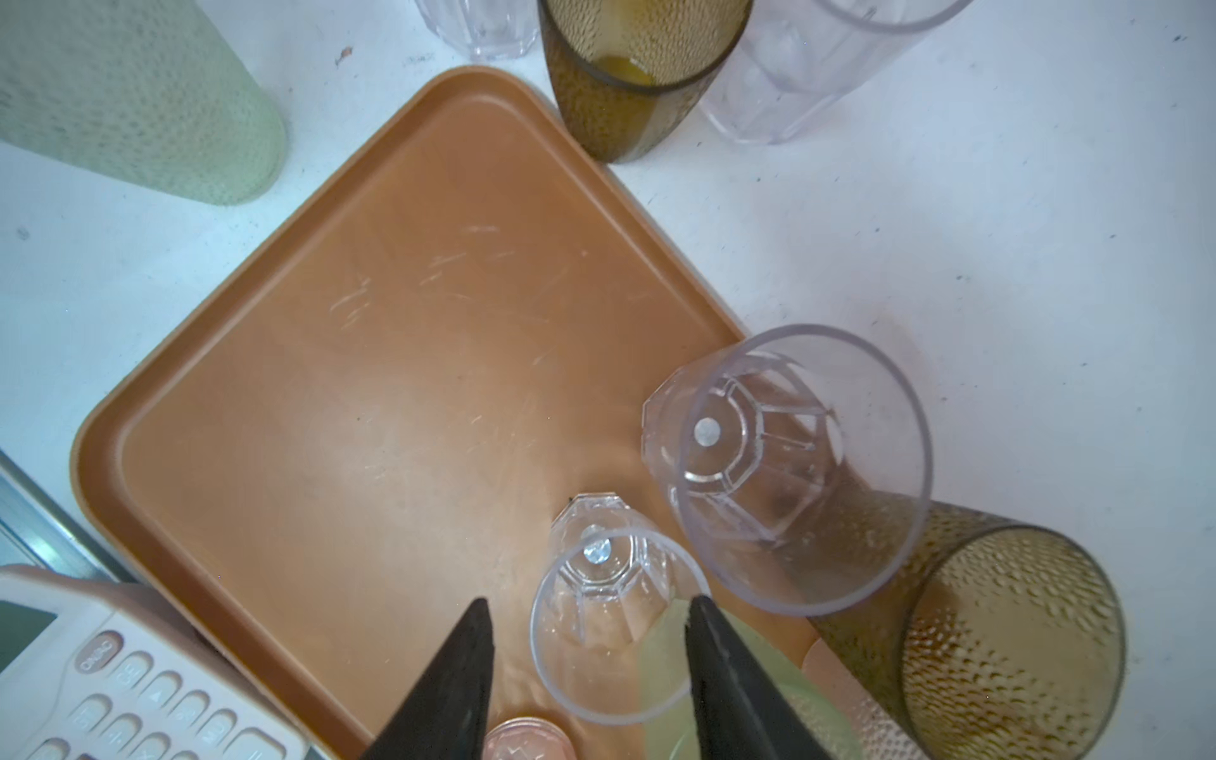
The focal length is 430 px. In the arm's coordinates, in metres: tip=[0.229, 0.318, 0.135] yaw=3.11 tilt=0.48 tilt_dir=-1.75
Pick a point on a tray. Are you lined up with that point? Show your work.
Tray: pixel (331, 465)
Where the gripper would land: (561, 489)
Gap right in the image ≈ -0.109 m
Gap up in the image ≈ 0.013 m
Image right, in the arm's axes = (cos(yaw), sin(yaw)) = (cos(3.11), sin(3.11)) = (-1.000, 0.032)
Image up, in the arm's axes = (-sin(yaw), cos(yaw)) = (-0.032, -1.000)
Move = gap right × image right + gap up × image up = -0.109 × (-1.000, 0.032) + 0.013 × (-0.032, -1.000) = (0.109, -0.016) m
New position = tip + move = (0.229, 0.318) + (0.109, -0.016) = (0.338, 0.302) m
Distance to move = √(0.109² + (-0.016)²) = 0.110 m
Lined up (within 0.02 m)? 0.110 ≥ 0.02, so no
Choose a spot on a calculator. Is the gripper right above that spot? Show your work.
Calculator: pixel (116, 687)
Where the gripper would land: (561, 489)
Gap right in the image ≈ -0.188 m
Gap up in the image ≈ -0.070 m
Image right, in the arm's axes = (cos(yaw), sin(yaw)) = (cos(3.11), sin(3.11)) = (-1.000, 0.032)
Image up, in the arm's axes = (-sin(yaw), cos(yaw)) = (-0.032, -1.000)
Move = gap right × image right + gap up × image up = -0.188 × (-1.000, 0.032) + (-0.070) × (-0.032, -1.000) = (0.190, 0.064) m
New position = tip + move = (0.229, 0.318) + (0.190, 0.064) = (0.419, 0.382) m
Distance to move = √(0.190² + 0.064²) = 0.200 m
Lined up (within 0.02 m)? 0.200 ≥ 0.02, so no
